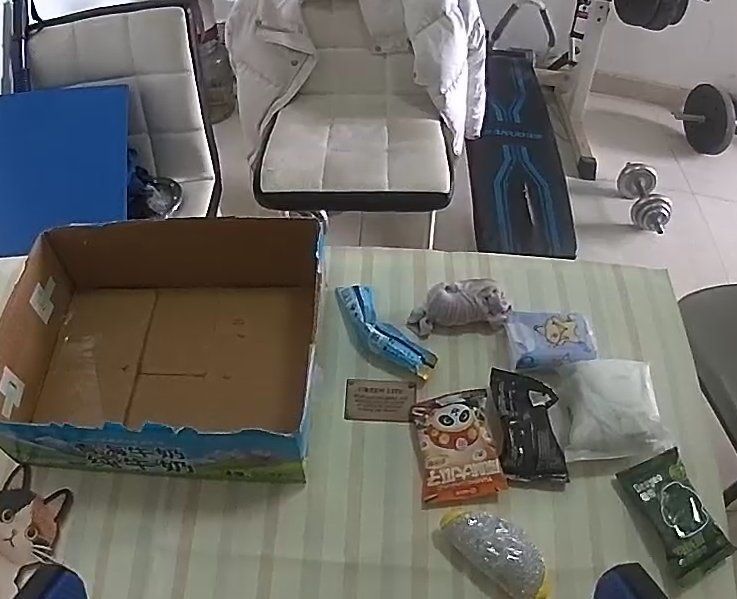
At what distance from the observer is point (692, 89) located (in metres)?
2.198

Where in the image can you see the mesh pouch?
[494, 554]

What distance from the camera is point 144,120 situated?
1272mm

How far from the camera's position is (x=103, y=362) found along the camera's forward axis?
675 mm

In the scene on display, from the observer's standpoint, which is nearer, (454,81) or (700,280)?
(454,81)

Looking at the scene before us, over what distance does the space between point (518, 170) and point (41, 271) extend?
1.492 metres

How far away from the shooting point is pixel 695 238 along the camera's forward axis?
6.260 ft

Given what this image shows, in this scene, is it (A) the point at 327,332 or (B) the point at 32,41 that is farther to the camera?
(B) the point at 32,41

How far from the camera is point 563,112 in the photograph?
7.433ft

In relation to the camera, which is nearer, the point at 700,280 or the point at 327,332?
the point at 327,332

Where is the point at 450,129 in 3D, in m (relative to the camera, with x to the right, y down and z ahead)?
(0.212, -0.444, 1.536)

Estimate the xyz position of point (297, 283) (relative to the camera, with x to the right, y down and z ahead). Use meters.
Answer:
(-0.085, -0.020, 0.729)

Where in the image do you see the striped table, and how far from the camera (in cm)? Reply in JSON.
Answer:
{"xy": [234, 567], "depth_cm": 53.7}

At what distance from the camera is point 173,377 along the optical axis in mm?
665

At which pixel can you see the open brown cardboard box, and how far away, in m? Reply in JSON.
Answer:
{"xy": [156, 348], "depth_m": 0.690}

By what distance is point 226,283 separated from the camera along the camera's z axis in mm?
730

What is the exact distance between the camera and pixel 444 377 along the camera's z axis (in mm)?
679

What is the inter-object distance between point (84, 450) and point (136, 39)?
0.946 m

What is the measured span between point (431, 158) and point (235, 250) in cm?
81.4

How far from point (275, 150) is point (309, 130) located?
0.370 feet
